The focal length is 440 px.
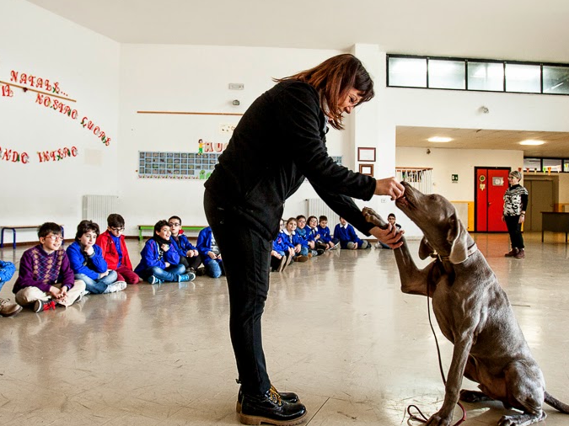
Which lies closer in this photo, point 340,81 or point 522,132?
point 340,81

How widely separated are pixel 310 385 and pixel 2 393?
1.31 meters

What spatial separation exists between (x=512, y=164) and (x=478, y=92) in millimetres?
5091

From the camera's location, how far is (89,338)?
271cm

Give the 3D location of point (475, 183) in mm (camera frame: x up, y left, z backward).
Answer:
(980, -6484, -14917)

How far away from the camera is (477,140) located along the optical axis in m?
13.0

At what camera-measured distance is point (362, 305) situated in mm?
3657

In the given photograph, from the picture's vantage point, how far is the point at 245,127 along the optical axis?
160 cm

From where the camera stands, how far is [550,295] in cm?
407

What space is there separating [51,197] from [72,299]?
611 cm

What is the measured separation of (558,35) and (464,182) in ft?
19.3

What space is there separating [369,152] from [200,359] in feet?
28.9

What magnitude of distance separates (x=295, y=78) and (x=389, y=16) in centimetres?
838

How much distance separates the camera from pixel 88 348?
2.52 m

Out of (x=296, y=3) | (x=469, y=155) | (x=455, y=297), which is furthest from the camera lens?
(x=469, y=155)

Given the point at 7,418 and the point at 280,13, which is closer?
the point at 7,418

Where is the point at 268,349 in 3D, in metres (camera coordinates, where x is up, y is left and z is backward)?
(-0.77, 0.09, -2.49)

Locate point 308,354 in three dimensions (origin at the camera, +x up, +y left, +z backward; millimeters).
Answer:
(-778, -135, -2416)

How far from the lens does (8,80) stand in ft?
27.0

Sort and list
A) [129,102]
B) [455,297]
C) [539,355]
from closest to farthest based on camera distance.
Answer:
1. [455,297]
2. [539,355]
3. [129,102]

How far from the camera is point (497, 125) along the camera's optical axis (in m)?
11.2

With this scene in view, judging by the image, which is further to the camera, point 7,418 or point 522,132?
point 522,132

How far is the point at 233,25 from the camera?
31.3ft
